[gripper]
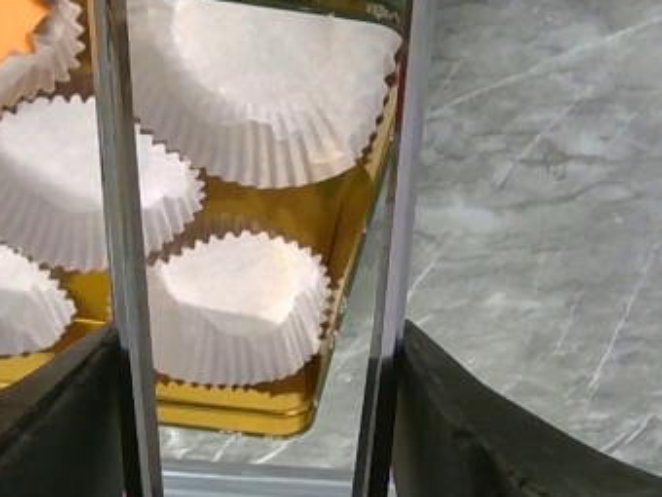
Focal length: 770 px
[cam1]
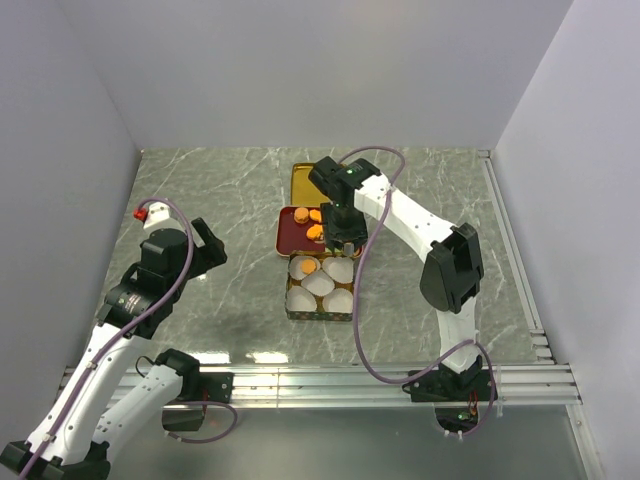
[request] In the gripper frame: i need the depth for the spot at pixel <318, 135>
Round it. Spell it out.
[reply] Twenty-five centimetres.
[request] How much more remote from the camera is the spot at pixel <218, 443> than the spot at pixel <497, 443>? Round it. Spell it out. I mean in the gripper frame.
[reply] Thirty centimetres.
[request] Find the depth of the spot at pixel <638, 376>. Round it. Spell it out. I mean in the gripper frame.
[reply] Thirty-six centimetres.
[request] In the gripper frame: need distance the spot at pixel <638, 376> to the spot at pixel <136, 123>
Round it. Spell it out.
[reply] Twenty-six centimetres.
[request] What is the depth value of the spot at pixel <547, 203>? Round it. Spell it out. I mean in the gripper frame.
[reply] Twenty-nine centimetres.
